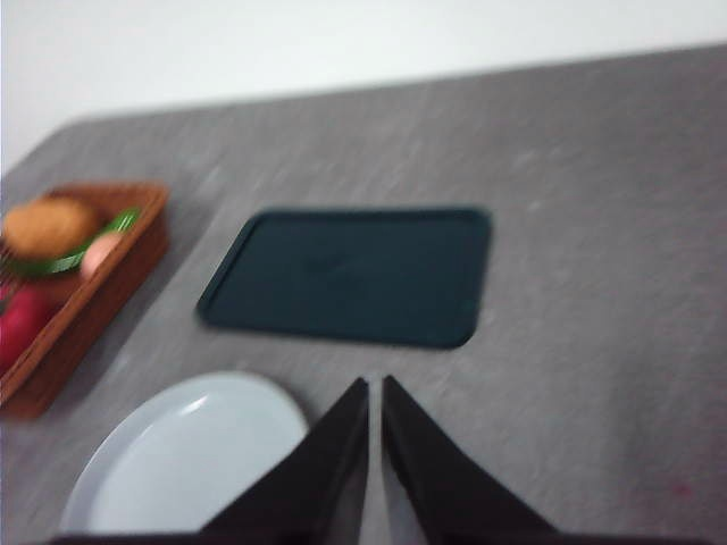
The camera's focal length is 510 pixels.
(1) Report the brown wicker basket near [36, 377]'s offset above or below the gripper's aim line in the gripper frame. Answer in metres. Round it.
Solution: 0.17 m down
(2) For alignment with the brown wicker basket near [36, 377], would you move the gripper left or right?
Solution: left
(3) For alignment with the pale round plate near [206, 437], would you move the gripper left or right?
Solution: left
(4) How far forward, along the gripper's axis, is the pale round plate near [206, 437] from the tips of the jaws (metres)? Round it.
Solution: 0.22 m
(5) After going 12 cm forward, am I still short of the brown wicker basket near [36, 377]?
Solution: yes
